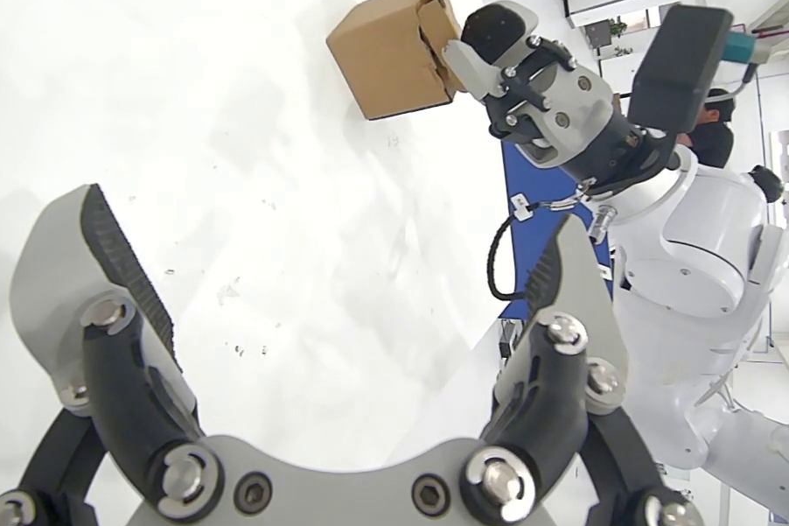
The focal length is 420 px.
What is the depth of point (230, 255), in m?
0.245
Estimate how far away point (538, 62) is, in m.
0.310
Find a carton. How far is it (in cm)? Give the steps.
Location: (385, 59)
Edge pixels: (344, 78), (458, 30)
Size in pixels = √((458 - 344)² + (78 - 30)²) = 124 px
Physical size ≈ 9.8 cm
Depth = focal length · physical size / size in pixels = 420 · 9.8 / 124 = 33.2 cm
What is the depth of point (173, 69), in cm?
22.3
